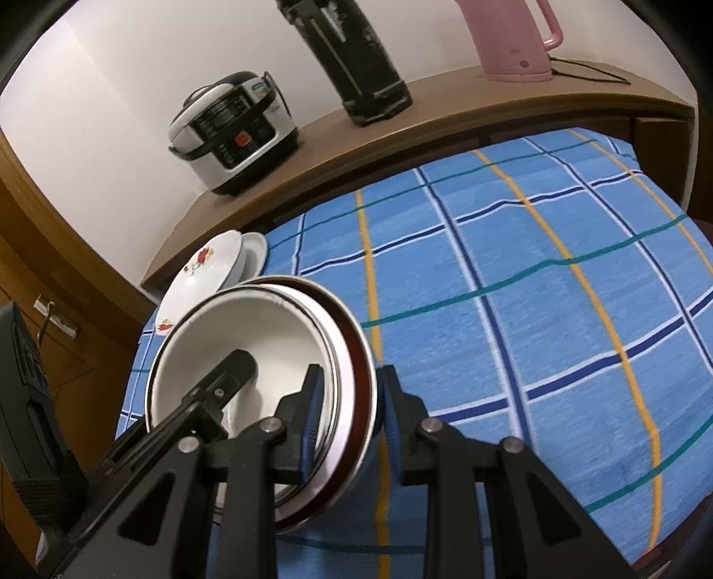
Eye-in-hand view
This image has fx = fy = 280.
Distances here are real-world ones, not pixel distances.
As the crow flies, the spot at pixel (x=424, y=249) to the spot at pixel (x=137, y=148) is 82 centimetres.
The distance between the camera and the spot at pixel (x=456, y=143) comes out to 30 centimetres.
Out of the spot at pixel (x=418, y=442) and the spot at pixel (x=523, y=384), the one further from the camera is the spot at pixel (x=523, y=384).
Measured from the camera, the spot at pixel (x=399, y=258) is 23 centimetres away.
Relative to the camera, the spot at pixel (x=200, y=384) sits at a depth of 12 centimetres.
Seen from the camera, the spot at pixel (x=137, y=148) lies at a depth of 50 centimetres.
